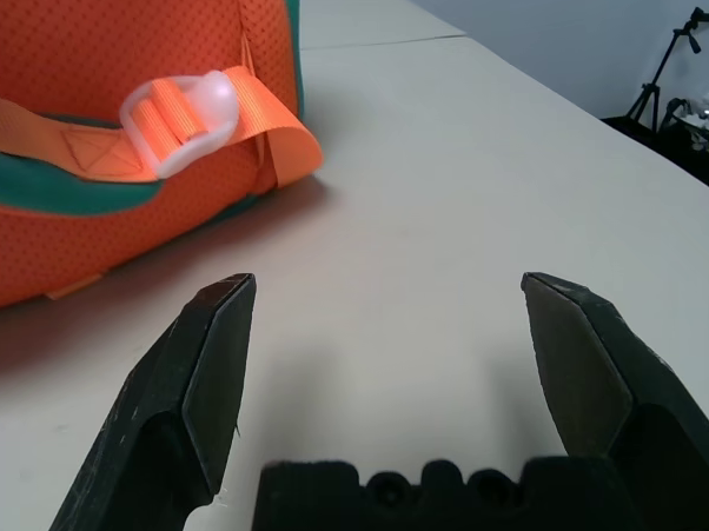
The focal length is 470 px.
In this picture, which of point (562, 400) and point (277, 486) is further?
point (562, 400)

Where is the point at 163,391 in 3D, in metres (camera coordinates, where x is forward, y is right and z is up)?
(0.081, -0.033, -0.022)

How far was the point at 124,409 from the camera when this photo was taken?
7.7cm

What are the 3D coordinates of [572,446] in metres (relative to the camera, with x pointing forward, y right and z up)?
(0.095, 0.045, -0.037)

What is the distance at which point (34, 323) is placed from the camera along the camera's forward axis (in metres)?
0.178

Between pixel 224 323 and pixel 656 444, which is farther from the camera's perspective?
pixel 224 323

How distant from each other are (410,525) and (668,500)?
43 millimetres

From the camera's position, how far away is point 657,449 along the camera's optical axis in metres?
0.074

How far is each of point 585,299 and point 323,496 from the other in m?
0.071

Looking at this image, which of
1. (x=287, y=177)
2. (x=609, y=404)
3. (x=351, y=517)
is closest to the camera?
(x=351, y=517)

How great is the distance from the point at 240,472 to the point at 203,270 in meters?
0.094

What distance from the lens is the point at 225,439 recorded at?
9.9 cm

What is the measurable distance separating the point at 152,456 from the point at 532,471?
0.193 ft

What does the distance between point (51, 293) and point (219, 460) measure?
136mm

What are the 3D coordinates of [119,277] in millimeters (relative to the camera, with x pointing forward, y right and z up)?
(199, -101, -5)

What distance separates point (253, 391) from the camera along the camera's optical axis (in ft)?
0.506

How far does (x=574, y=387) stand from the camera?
0.097m

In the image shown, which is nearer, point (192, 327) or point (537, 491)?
point (537, 491)

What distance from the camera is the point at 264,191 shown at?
0.242m

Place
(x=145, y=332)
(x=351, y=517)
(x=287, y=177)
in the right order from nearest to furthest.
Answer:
(x=351, y=517) < (x=145, y=332) < (x=287, y=177)

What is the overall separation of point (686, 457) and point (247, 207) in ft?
0.683

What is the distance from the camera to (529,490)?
0.062m

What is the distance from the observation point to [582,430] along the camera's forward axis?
92 mm
